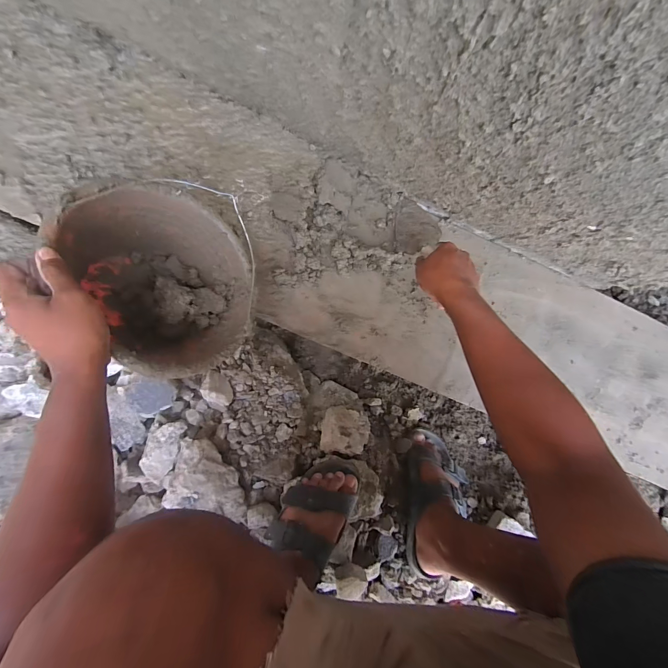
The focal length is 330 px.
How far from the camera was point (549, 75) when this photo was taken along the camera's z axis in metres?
0.275

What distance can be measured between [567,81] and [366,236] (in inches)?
15.27

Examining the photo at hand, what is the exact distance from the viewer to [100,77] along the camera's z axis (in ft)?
1.745

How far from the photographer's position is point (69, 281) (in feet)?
1.029

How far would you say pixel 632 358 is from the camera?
27.34 inches

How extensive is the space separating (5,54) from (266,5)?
51.4 centimetres

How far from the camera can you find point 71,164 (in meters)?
0.548

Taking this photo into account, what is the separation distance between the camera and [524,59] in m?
0.273

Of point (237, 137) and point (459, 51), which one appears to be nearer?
point (459, 51)

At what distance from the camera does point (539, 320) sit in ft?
2.257

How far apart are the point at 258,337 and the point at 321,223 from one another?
246 mm

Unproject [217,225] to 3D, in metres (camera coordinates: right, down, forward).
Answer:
(-0.166, -0.155, 0.467)

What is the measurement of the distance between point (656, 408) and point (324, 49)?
35.72 inches

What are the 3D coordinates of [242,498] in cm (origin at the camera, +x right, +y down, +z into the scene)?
(-15.1, 27.0, 54.0)

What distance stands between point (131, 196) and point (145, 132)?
219mm

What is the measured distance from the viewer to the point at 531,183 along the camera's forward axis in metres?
0.426

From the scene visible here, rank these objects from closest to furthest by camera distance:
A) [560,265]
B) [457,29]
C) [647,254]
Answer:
[457,29]
[647,254]
[560,265]

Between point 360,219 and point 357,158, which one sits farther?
point 360,219

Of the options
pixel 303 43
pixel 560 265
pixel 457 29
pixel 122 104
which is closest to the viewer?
pixel 457 29

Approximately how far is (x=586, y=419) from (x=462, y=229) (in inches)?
17.65

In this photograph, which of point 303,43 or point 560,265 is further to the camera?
point 560,265

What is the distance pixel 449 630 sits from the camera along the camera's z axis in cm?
35.0

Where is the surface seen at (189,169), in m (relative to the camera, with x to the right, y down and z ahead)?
(-0.254, -0.289, 0.577)
